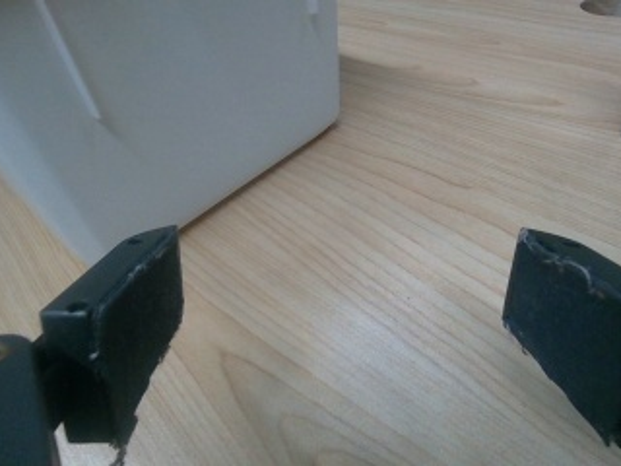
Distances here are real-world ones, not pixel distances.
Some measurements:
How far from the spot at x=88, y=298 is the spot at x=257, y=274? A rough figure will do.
approximately 0.11 metres

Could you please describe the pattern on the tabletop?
It has a light wood-grain pattern with streaks and curved lines.

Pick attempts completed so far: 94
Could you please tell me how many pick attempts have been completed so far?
So far, 94 pick attempts have been completed.

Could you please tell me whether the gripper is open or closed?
It is open.

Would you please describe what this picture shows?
Two dark gripper fingers are held over a light surface, with a pale, boxy object standing at the upper left.

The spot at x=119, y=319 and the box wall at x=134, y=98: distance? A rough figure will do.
approximately 0.10 metres

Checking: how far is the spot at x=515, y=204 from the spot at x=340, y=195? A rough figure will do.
approximately 0.08 metres

